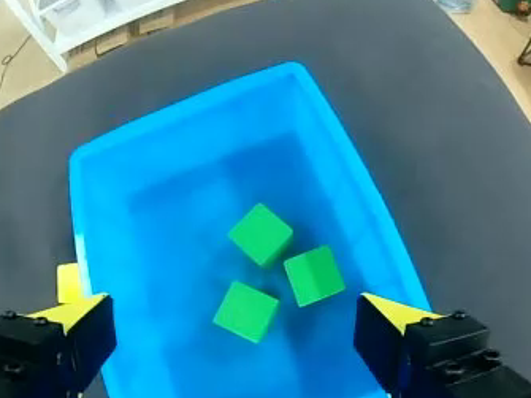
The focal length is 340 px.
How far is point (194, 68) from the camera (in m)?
0.319
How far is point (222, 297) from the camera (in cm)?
22.3
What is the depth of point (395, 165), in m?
0.244
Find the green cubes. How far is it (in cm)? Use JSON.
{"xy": [260, 237], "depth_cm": 20.3}
